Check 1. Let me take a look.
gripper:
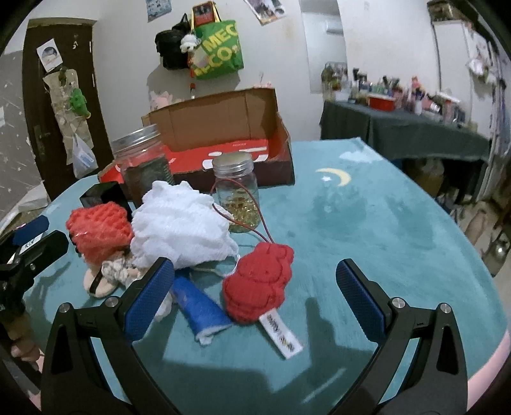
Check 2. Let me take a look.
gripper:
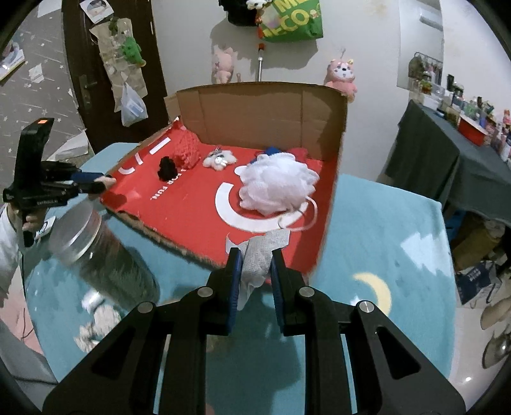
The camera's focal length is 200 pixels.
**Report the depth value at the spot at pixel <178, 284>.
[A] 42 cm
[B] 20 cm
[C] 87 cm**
B

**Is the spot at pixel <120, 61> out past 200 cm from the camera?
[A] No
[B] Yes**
A

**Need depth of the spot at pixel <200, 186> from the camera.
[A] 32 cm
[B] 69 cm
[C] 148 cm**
A

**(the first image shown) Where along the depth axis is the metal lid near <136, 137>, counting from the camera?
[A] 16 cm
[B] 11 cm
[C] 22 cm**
A

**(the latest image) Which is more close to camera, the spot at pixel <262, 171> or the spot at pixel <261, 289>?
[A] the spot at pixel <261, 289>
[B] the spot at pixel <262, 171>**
A

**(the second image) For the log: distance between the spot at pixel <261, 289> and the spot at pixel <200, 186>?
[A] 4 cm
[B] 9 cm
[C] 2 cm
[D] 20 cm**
D

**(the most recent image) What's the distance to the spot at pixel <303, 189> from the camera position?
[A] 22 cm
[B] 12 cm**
A

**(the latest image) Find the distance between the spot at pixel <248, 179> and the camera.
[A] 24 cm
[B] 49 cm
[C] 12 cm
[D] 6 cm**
A

